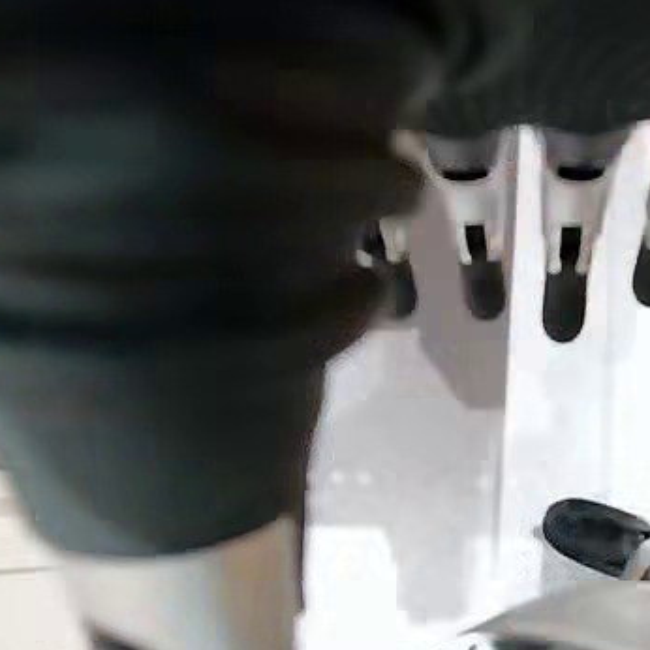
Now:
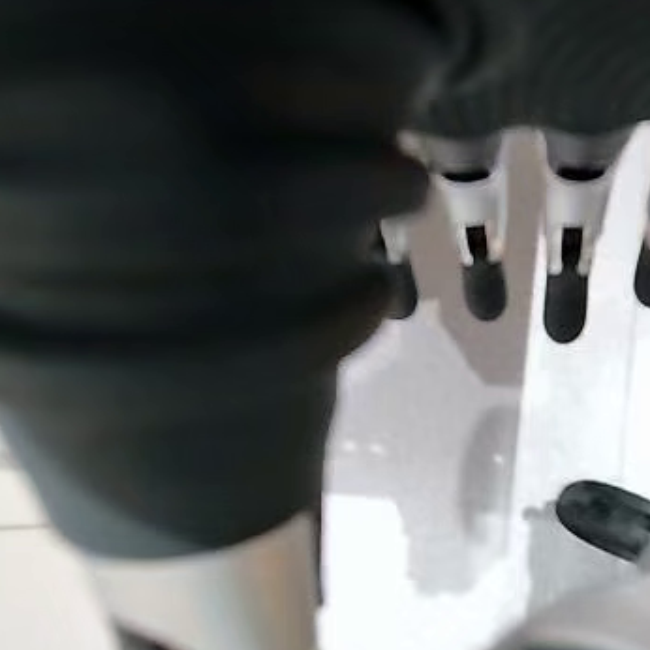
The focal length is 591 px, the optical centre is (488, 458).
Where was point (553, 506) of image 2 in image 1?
[539, 525]
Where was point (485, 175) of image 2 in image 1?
on the gripper
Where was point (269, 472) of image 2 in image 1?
on the gripper
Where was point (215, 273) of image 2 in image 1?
on the gripper
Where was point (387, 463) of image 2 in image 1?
[374, 491]
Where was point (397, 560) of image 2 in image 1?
[387, 588]
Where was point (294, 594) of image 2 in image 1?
on the gripper
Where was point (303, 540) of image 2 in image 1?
on the gripper
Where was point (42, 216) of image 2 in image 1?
on the gripper
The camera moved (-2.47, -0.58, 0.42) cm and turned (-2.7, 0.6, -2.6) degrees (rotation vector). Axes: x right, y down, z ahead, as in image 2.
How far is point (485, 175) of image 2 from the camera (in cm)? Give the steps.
In image 1: it moves with the camera, so can't triangulate
Depth: about 13.4 cm
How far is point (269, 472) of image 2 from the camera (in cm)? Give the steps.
In image 1: it moves with the camera, so can't triangulate
Depth: about 6.4 cm
